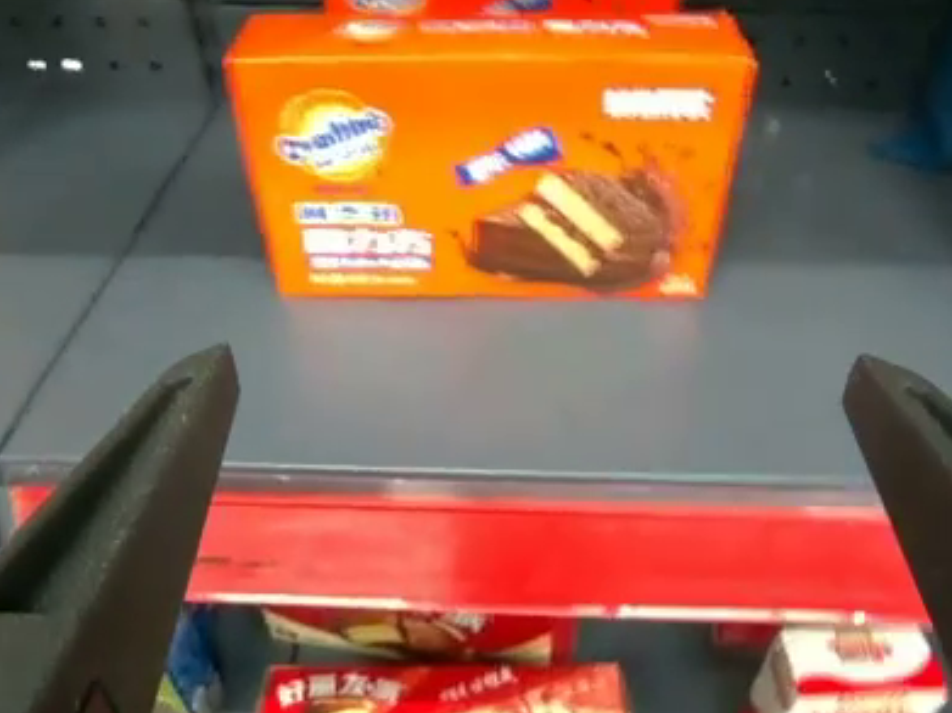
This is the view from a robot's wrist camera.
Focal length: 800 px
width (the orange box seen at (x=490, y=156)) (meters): 0.11
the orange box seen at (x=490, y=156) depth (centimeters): 29
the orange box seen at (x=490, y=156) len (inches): 7
